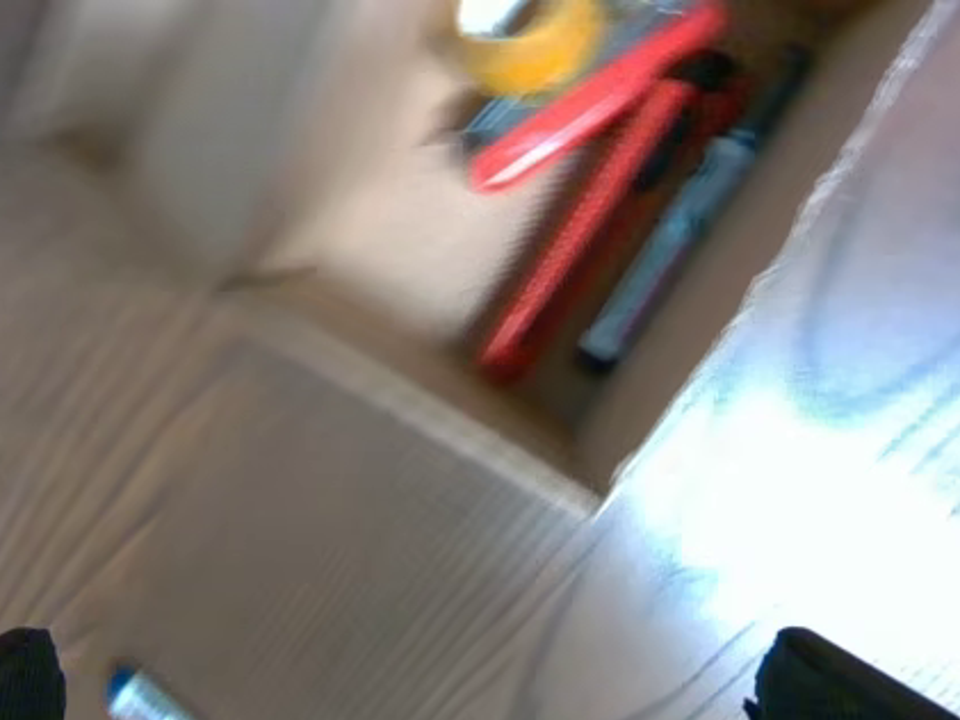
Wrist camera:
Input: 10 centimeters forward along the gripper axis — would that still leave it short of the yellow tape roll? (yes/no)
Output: yes
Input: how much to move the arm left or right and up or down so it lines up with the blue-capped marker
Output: 12.6 centimeters to the left and 22.5 centimeters down
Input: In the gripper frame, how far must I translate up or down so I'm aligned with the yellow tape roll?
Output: 6.7 centimeters up
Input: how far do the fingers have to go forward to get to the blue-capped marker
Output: about 19.5 centimeters
